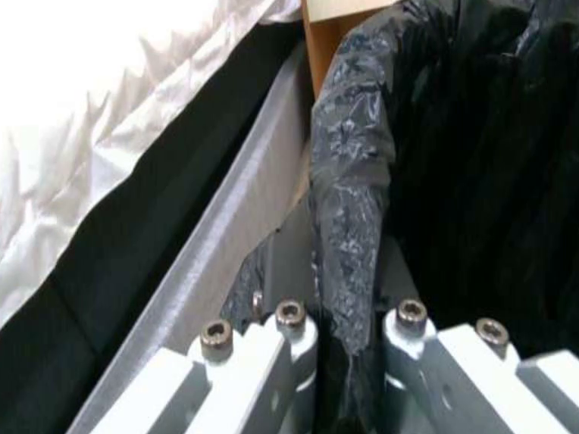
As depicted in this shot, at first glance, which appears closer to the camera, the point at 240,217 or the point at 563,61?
the point at 563,61

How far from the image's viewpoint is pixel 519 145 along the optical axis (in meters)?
0.175

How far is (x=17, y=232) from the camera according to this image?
297mm

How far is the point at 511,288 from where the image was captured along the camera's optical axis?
8.04 inches

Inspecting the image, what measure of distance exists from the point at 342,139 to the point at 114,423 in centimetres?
8.2

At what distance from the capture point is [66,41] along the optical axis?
1.134 ft

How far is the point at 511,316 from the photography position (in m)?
0.207

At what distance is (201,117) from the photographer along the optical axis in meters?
0.605

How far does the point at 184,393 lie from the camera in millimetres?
77

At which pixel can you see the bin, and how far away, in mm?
[355,205], 101 mm

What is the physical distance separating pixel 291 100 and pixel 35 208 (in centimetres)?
67.1

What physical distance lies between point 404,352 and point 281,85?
2.840 ft

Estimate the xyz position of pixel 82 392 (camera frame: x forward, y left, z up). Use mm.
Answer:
(398, 225, -144)

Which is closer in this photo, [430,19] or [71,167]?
[430,19]

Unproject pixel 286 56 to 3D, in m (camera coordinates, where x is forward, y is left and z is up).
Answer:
(1.010, 0.008, 0.326)

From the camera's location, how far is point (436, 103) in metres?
0.163

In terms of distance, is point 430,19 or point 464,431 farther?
point 430,19
